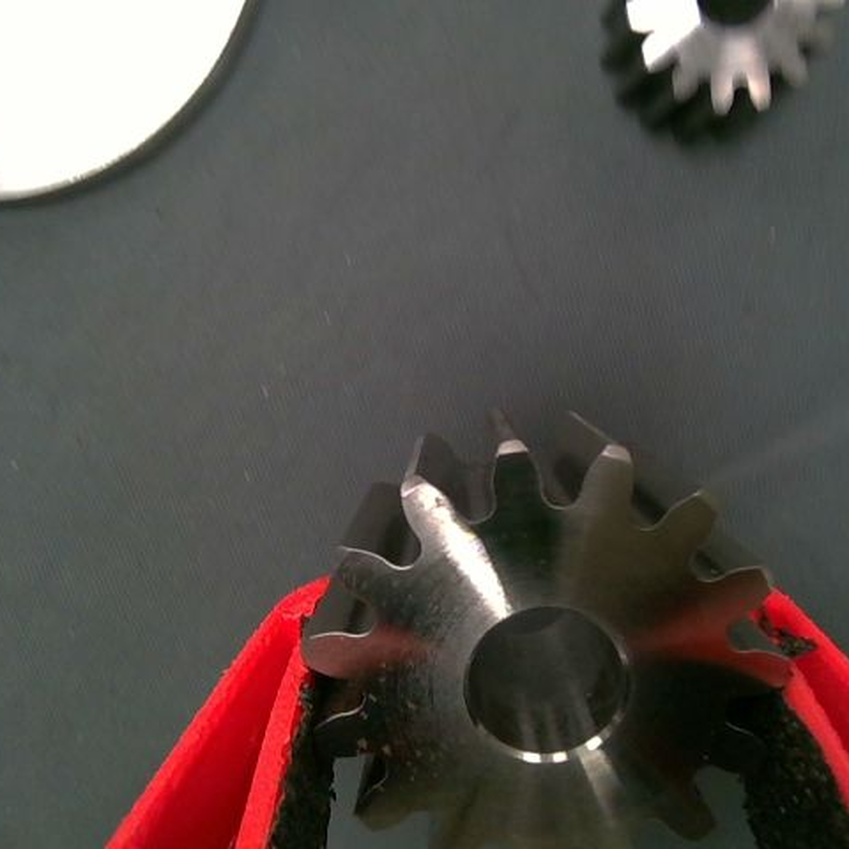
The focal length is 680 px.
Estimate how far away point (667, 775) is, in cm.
7.1
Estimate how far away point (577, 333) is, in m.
0.16
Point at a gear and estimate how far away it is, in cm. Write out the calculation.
Pixel: (533, 685)
Edge pixels: (306, 631), (757, 631)
Span in the image = 757 - 306 = 451 px
Actual span ≈ 4.8 cm
Distance = focal length * actual span / span in the image = 680 * 4.8 / 451 = 7.2 cm
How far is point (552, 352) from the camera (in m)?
0.16
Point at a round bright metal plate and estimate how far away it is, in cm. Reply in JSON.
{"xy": [34, 96], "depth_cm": 13.6}
